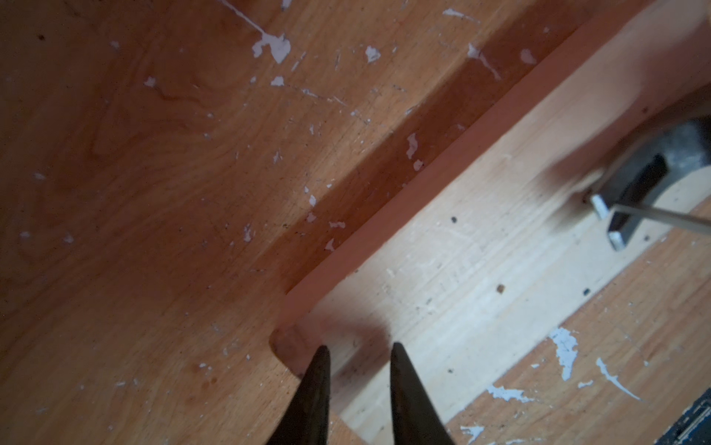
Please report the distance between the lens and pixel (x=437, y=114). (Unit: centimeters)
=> 12.5
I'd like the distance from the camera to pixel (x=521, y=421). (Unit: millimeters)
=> 163
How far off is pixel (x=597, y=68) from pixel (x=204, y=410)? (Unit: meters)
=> 0.233
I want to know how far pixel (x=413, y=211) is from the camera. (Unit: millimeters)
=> 95
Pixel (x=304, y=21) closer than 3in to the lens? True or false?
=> False.
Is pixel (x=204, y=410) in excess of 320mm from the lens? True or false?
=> False.
